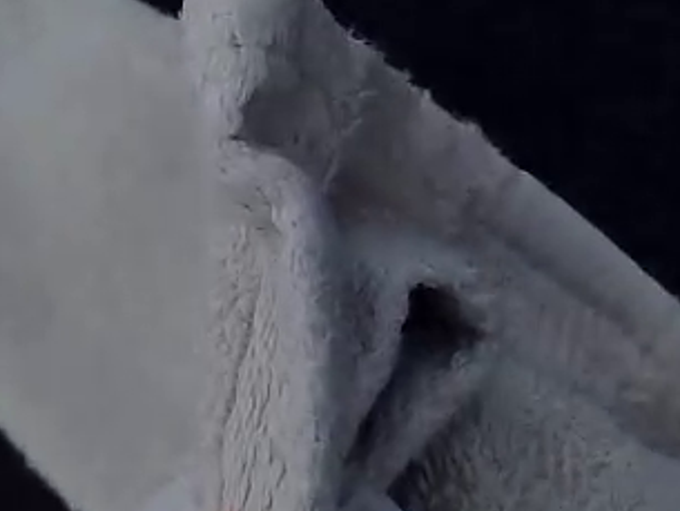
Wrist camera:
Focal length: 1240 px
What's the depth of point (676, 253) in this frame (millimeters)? approximately 210 mm
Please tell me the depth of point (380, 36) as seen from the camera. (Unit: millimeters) approximately 258 mm
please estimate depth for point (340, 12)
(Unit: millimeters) approximately 265 mm
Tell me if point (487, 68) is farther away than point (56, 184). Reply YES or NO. YES
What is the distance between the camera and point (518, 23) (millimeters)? approximately 242 mm
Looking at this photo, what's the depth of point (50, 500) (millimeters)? approximately 259 mm
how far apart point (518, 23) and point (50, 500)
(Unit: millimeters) approximately 141 mm
